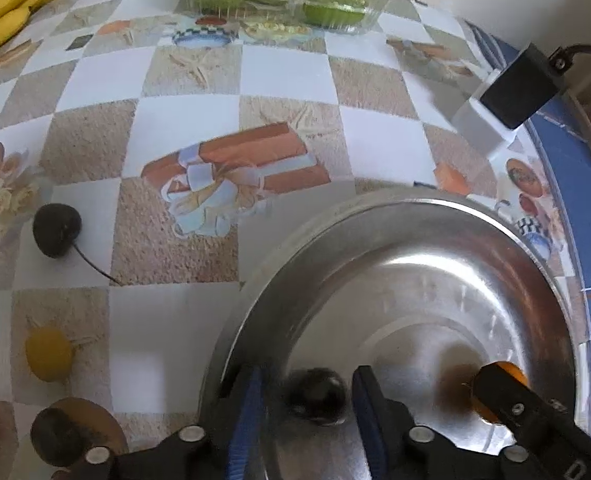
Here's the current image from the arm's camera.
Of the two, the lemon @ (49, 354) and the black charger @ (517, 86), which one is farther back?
Looking at the lemon @ (49, 354) and the black charger @ (517, 86), the one further back is the black charger.
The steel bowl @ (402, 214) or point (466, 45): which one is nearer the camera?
Of the steel bowl @ (402, 214) and point (466, 45), the shallower in depth is the steel bowl @ (402, 214).
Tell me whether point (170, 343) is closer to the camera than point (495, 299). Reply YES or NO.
YES
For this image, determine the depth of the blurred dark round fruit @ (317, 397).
Measured from the camera, the blurred dark round fruit @ (317, 397) is 4.9 inches away.
